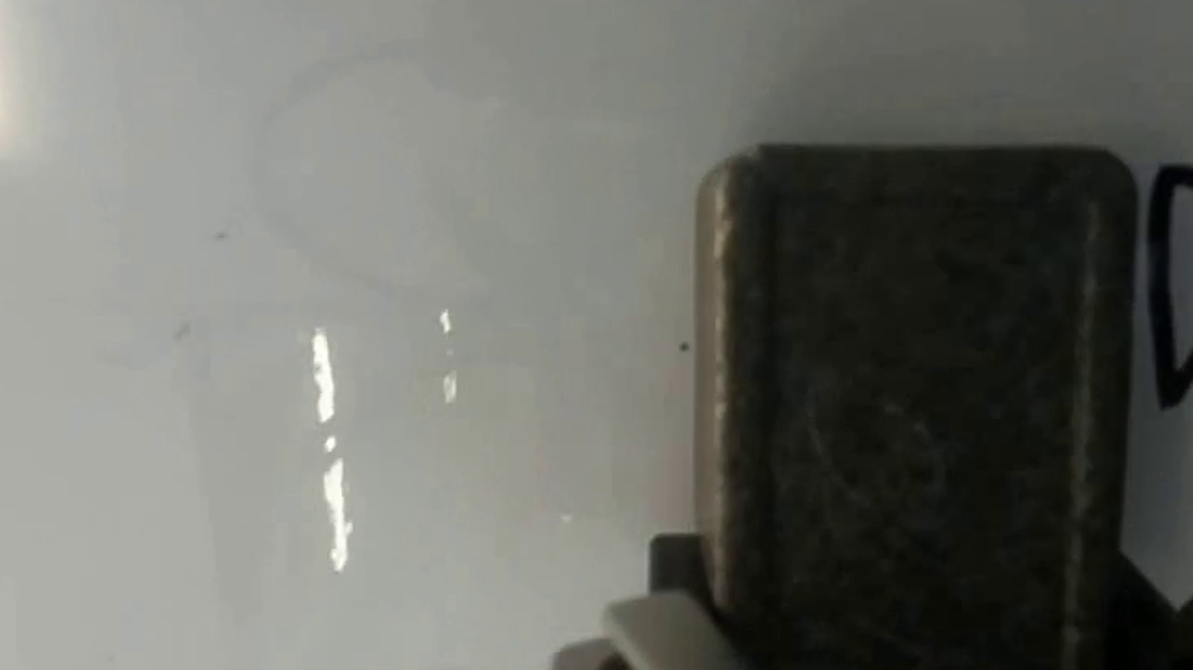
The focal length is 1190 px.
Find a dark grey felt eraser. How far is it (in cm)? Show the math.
Location: (912, 267)
Opposite edges: (698, 502), (1119, 507)
Size in pixels = √((1119 - 698)² + (507 - 502)²) = 421 px
Actual size ≈ 5.0 cm
Distance = focal length · actual size / size in pixels = 1190 · 5.0 / 421 = 14.1 cm
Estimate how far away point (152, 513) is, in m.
0.178
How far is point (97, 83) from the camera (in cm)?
16.3
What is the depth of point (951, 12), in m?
0.161
